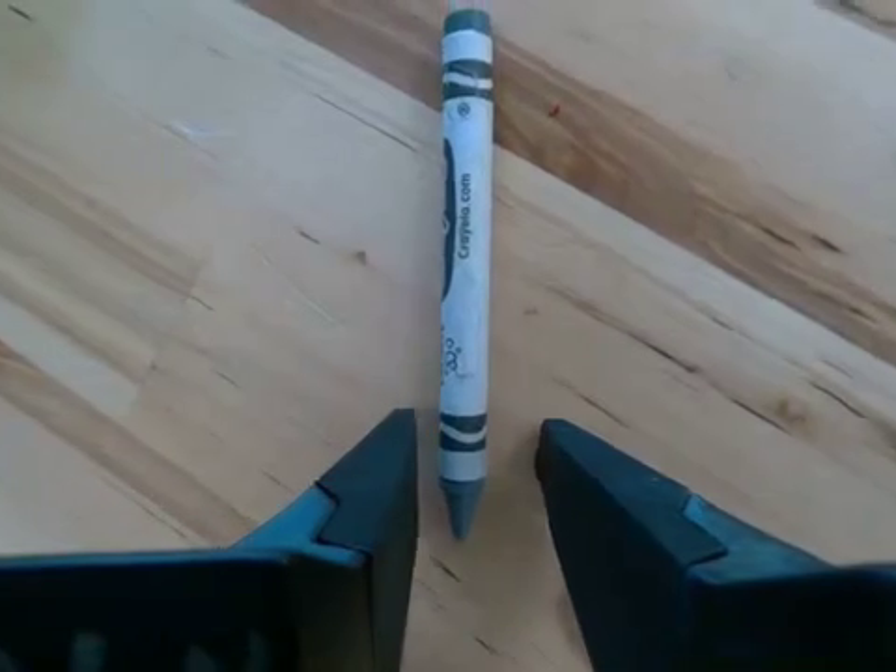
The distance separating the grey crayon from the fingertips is 0.037 m.
